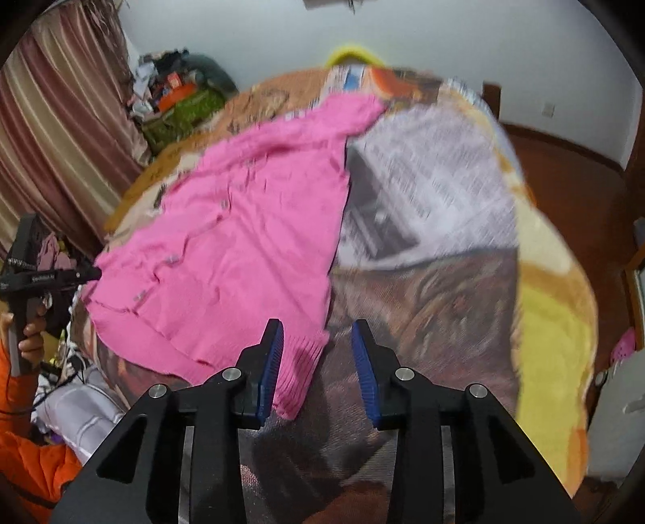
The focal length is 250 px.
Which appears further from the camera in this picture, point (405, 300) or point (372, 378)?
point (405, 300)

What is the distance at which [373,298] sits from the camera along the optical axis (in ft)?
0.597

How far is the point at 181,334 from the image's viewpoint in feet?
0.540

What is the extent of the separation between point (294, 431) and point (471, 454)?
11.0 centimetres

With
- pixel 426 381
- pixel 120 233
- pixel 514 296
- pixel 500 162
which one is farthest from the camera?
pixel 120 233

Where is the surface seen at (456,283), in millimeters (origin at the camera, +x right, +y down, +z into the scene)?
(109, 12, 170)

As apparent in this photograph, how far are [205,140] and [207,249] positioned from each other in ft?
2.017

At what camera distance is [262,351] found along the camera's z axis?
91 mm

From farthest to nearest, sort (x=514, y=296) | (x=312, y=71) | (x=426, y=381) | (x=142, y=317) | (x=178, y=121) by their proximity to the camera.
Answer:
1. (x=178, y=121)
2. (x=312, y=71)
3. (x=142, y=317)
4. (x=514, y=296)
5. (x=426, y=381)

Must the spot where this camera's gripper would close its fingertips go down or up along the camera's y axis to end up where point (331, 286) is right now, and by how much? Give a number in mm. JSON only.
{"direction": "up", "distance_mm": 22}

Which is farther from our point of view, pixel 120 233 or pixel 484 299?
pixel 120 233

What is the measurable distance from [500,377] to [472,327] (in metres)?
0.043

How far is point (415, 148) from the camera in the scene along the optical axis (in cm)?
24.2

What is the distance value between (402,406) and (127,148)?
7.066 feet

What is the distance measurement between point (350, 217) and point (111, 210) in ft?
6.036

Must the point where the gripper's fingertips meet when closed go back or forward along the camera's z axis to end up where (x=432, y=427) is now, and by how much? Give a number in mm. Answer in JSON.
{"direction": "back", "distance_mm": 77}

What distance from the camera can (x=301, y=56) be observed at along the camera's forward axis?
1.119 meters

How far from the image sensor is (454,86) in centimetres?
44.7

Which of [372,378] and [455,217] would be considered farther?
[455,217]

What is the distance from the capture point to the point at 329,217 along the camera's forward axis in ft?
0.812

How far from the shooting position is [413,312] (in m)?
0.168

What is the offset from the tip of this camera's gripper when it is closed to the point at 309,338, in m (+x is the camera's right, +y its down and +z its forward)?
(-0.004, 0.010, 0.031)

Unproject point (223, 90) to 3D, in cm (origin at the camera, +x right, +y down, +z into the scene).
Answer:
(-66.7, -129.7, 138.3)

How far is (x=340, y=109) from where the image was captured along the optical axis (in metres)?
0.363

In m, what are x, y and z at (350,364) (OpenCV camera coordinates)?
(0.024, 0.063, 0.155)

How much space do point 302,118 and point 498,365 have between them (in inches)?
18.52

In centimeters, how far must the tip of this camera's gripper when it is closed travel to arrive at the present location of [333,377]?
4.1
